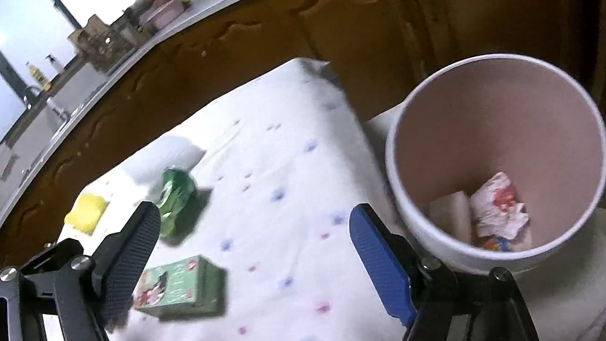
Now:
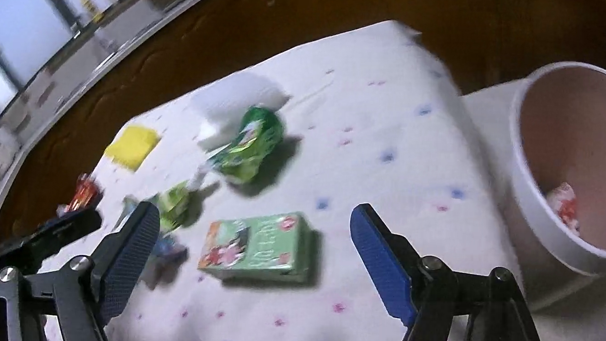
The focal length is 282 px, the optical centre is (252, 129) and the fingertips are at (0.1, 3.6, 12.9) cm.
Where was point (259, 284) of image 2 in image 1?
[184, 317]
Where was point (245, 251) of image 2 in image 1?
[164, 291]
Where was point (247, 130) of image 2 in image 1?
[164, 190]
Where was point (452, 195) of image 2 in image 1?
[333, 223]
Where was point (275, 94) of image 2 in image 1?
[190, 152]
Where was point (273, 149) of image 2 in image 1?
[187, 203]
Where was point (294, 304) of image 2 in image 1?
[210, 331]
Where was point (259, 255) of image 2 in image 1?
[173, 293]
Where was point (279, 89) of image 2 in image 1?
[194, 147]
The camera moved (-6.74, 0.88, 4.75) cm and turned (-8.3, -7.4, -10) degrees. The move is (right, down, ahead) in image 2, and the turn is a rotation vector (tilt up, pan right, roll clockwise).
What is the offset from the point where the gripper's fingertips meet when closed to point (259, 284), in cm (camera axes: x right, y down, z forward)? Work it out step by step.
Match in image 1: (184, 317)
Lens distortion: too large to triangulate
Estimated depth ≈ 20.4 cm
Right of the camera ≈ 0.6 cm
Down from the camera ≈ 12.6 cm
From the fingertips = (right, down, depth) - fingertips = (0.6, 12.6, 20.4) - (0.1, 3.6, 12.9) = (0.5, 9.0, 7.5) cm
Between the fingers? no
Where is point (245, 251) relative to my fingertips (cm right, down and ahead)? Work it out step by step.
Match in image 1: (164, 291)
Lens distortion: too large to triangulate
Estimated depth ≈ 20.2 cm
Right of the camera ≈ -0.6 cm
Down from the camera ≈ 9.4 cm
From the fingertips = (right, down, depth) - fingertips = (-0.6, 9.4, 20.2) - (0.1, 3.6, 12.9) = (-0.7, 5.8, 7.3) cm
Between the fingers? no
